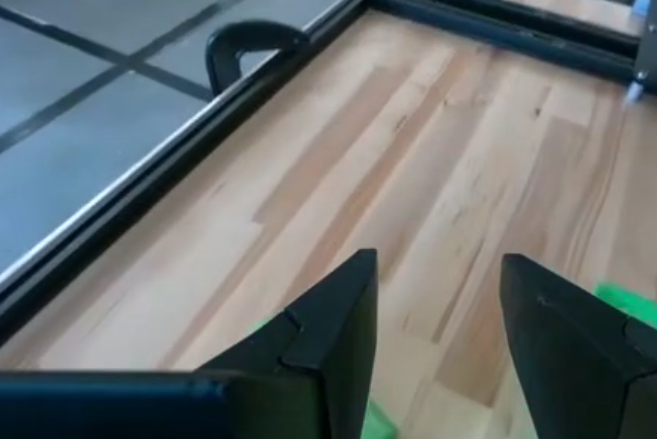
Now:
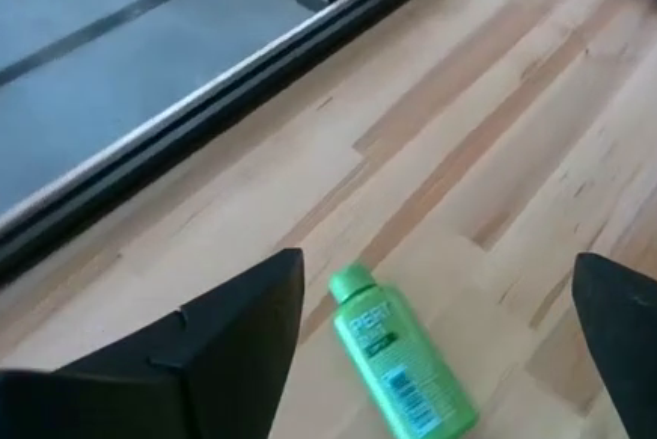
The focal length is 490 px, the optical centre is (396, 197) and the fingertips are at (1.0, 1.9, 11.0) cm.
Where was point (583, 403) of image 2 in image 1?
[489, 398]
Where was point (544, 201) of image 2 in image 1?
[429, 233]
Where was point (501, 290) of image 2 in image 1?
[402, 316]
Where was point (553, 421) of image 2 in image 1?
[465, 420]
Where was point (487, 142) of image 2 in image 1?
[372, 193]
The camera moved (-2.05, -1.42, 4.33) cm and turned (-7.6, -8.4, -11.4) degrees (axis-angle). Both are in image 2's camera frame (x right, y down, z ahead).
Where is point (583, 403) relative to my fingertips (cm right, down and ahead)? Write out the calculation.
In image 1: (489, 398)
Lens distortion: small
Corrected for the turn = (489, 398) rotated by (7.6, 8.4, 11.4) degrees = (524, 352)
Parallax in x = 524 − 583 = -59 px
Pixels from centre = 524 − 396 = 128 px
Depth = (focal length × move right − pixels from centre × move ahead) / parallax = (490 × (-2.05) − 128 × 4.33) / (-59) = (-1004.5 − 554.24) / (-59) = -1558.74 / (-59) = 26.4 cm
Right of the camera ≈ 10.2 cm
Down from the camera ≈ 11.1 cm
From the fingertips = (right, down, depth) − fingertips = (10.2, 11.1, 26.4) − (1.0, 1.9, 11.0) = (9.2, 9.2, 15.4) cm
Between the fingers? no
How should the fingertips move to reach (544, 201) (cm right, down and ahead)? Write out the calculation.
In image 1: (429, 233)
Lens distortion: small
Corrected for the turn = (429, 233) rotated by (7.6, 8.4, 11.4) degrees = (500, 181)
Parallax in x = 500 − 544 = -44 px
Pixels from centre = 500 − 396 = 104 px
Depth = (focal length × move right − pixels from centre × move ahead) / parallax = (490 × (-2.05) − 104 × 4.33) / (-44) = (-1004.5 − 450.32) / (-44) = -1454.82 / (-44) = 33.1 cm
Right of the camera = (x − centre x) × depth / focal length = (544 − 396) × 33.1 / 490 = 10.0 cm
Down from the camera = (y − centre y) × depth / focal length = (201 − 197) × 33.1 / 490 = 0.3 cm
From the fingertips = (right, down, depth) − fingertips = (10.0, 0.3, 33.1) − (1.0, 1.9, 11.0) = (9.0, -1.6, 22.1) cm
Between the fingers? no
